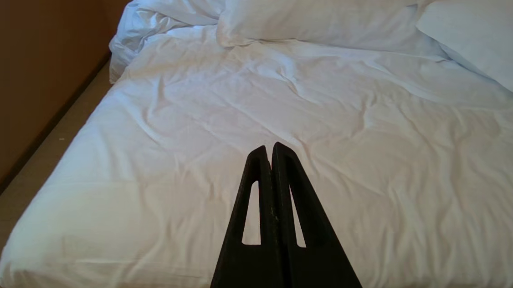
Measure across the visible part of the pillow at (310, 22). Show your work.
Physical size ≈ 64.8 cm
Opposite edges: (219, 18), (415, 27)
Apparent size = √((415 − 219)² + (27 − 18)²) = 196 px
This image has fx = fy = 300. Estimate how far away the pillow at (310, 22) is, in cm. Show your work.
Distance from the camera = focal length × physical size ÷ apparent size = 300 × 64.8 ÷ 196 = 99.2 cm
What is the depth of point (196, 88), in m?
0.82
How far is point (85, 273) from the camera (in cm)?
48.1
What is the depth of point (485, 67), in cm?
77.6
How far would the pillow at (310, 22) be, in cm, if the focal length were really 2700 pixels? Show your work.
Distance from the camera = focal length × physical size ÷ apparent size = 2700 × 64.8 ÷ 196 = 892.7 cm
